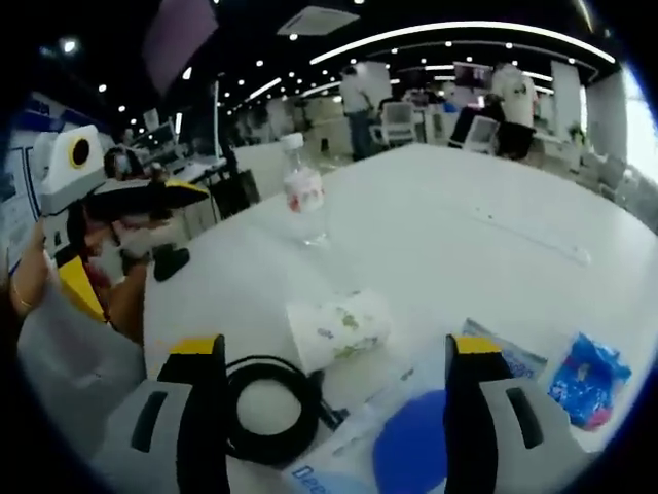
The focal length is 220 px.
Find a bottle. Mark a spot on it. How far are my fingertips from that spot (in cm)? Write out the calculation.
Where the fingertips would meet: at (351, 331), depth ~ 12.8 cm
Bottle: at (302, 180), depth ~ 29.6 cm
Forward = object depth - fingertip depth = 29.6 - 12.8 = 16.8 cm
Right of the fingertips ~ -5.4 cm
Down from the fingertips ~ -14.3 cm
Distance = sqrt(forward**2 + right**2 + down**2) = sqrt(16.8**2 + (-5.4)**2 + (-14.3)**2) = 22.7 cm
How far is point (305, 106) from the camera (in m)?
4.257
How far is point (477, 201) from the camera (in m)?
0.388
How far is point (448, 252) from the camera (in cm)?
28.0
